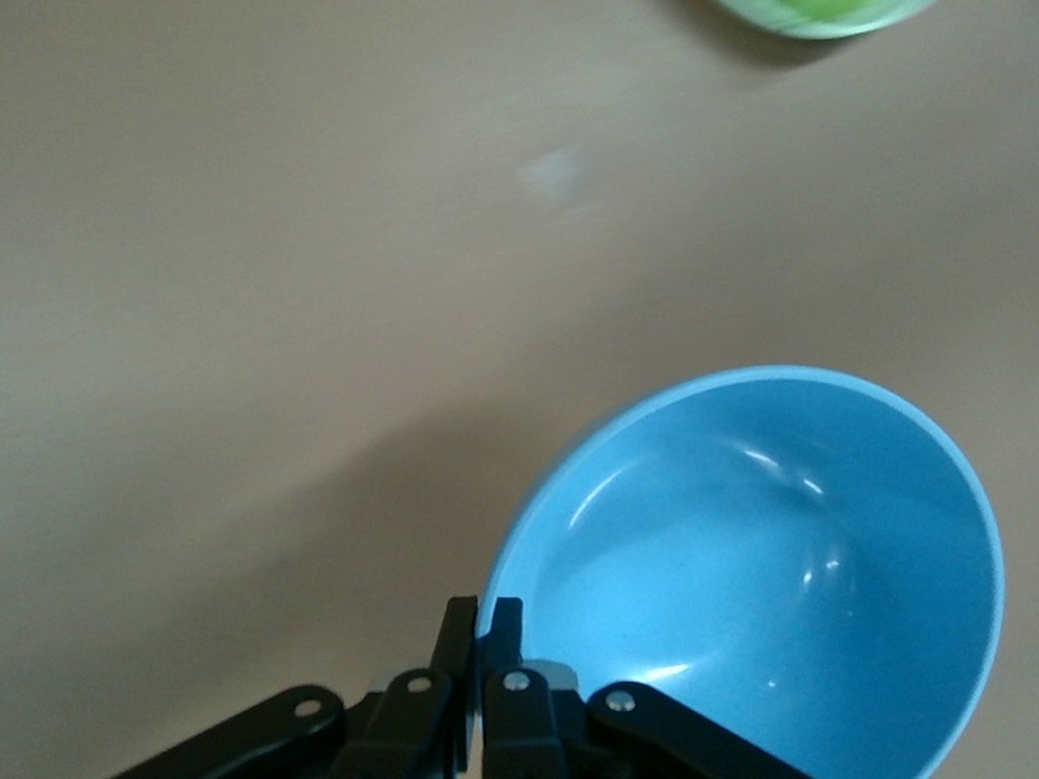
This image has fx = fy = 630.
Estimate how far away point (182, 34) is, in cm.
23.7
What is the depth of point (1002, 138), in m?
0.36
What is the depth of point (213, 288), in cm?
25.4
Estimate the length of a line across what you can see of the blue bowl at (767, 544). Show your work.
Actual size ≈ 11.3 cm
Opposite edges: (547, 477), (997, 633)
Size in the image = √((997 − 547)² + (633 − 477)²) = 476 px
